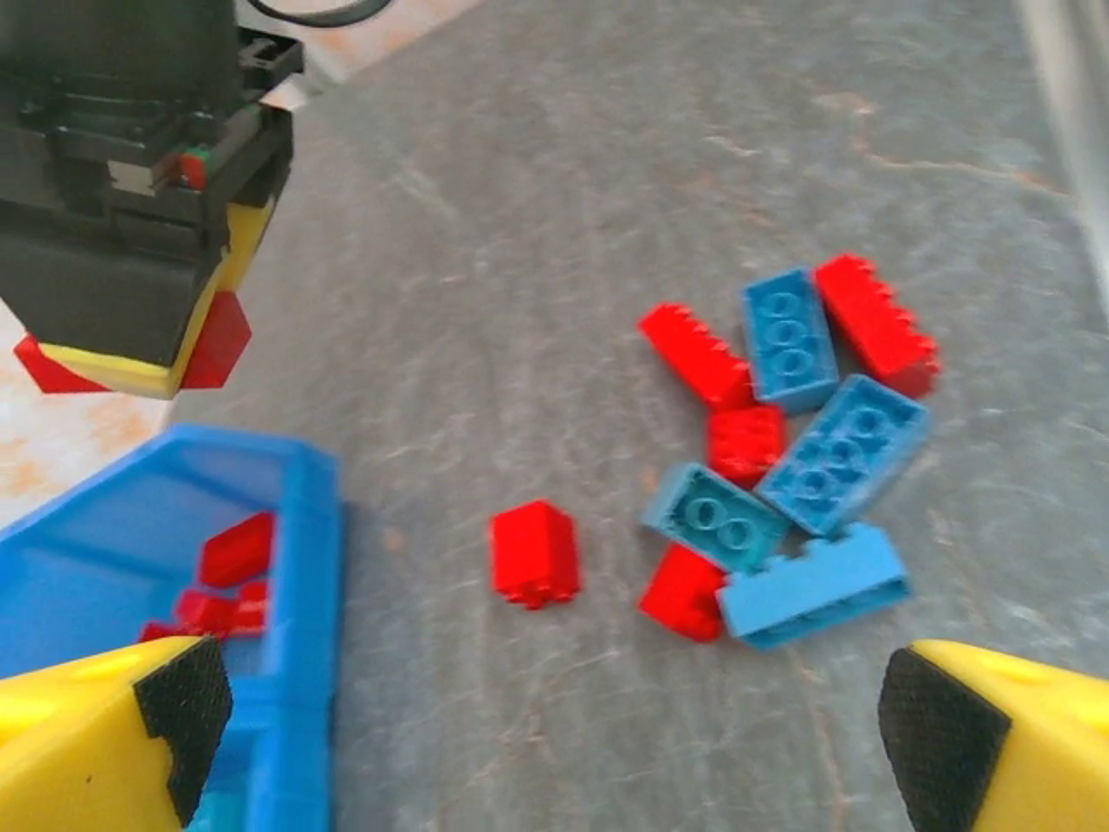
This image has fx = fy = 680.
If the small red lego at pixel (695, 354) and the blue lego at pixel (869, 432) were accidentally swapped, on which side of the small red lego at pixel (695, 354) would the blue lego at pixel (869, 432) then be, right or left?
left
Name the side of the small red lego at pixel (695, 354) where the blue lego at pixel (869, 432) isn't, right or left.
left
